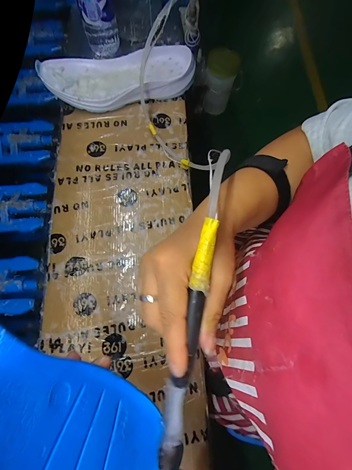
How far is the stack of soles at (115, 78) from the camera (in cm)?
46.6
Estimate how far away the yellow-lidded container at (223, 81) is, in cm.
63.3
